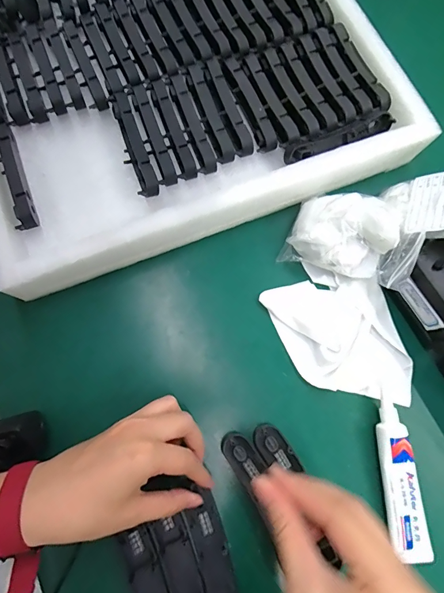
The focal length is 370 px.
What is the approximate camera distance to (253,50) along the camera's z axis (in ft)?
1.330

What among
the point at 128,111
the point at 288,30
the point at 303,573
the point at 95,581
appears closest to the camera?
the point at 303,573

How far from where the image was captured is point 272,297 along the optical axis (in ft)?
1.260

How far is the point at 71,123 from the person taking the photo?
1.304 ft

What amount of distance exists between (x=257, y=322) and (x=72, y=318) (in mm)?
188

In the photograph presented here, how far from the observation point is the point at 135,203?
0.374m

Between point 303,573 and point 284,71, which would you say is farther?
point 284,71

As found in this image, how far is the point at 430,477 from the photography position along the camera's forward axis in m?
0.370

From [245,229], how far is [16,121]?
281 mm

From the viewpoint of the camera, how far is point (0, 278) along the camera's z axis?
31.5 centimetres

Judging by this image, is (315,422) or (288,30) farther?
(288,30)

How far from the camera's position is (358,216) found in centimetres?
35.4

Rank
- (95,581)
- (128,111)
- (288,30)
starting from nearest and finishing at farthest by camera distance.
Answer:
(95,581) → (128,111) → (288,30)

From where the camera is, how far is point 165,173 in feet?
1.184

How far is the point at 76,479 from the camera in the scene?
263 mm

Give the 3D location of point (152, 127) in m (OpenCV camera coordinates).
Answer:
(-0.073, -0.179, 0.373)

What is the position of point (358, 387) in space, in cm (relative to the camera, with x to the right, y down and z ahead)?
(12.9, 8.5, 37.2)

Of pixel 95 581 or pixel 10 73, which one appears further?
pixel 10 73

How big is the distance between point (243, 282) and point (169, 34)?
0.297 m

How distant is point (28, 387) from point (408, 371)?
36.6 cm

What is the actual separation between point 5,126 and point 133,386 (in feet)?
1.008

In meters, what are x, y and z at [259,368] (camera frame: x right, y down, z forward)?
(0.035, 0.069, 0.372)

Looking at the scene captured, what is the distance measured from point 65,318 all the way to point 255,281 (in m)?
0.199
